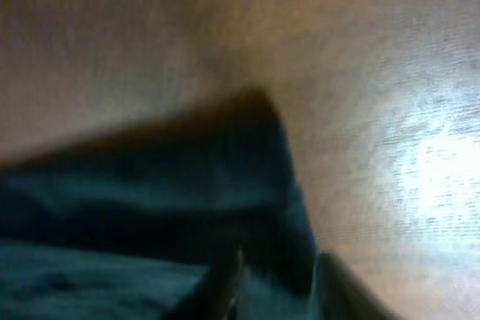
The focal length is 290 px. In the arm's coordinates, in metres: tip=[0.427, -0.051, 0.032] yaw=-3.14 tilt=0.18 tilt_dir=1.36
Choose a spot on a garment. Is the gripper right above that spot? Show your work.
Garment: pixel (121, 220)
Where the gripper would land: (283, 187)
Gap right in the image: about -0.069 m
Gap up in the image: about -0.009 m
Image right, in the arm's axes = (cos(yaw), sin(yaw)) = (cos(-3.14), sin(-3.14)) = (-1.000, -0.002)
Image up, in the arm's axes = (-sin(yaw), cos(yaw)) = (0.002, -1.000)
Move = gap right * image right + gap up * image up = -0.069 * (-1.000, -0.002) + (-0.009) * (0.002, -1.000) = (0.069, 0.009) m
Target = tip + move = (0.427, -0.051) + (0.069, 0.009) = (0.496, -0.042) m
Distance to move = sqrt(0.069^2 + 0.009^2) = 0.070 m
Lined up (within 0.02 m)? 0.070 >= 0.02, so no
